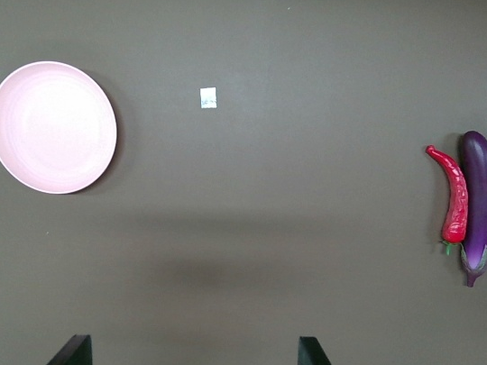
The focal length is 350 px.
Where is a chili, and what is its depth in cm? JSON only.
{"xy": [454, 195], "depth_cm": 54.1}
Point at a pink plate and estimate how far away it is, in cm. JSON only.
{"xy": [51, 127], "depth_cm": 55.5}
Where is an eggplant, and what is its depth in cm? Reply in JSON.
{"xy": [477, 199], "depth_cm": 52.5}
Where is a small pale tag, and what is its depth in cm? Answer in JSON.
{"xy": [208, 97], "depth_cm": 54.4}
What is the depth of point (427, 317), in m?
0.598
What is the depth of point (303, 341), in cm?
14.0
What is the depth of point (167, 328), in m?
0.617
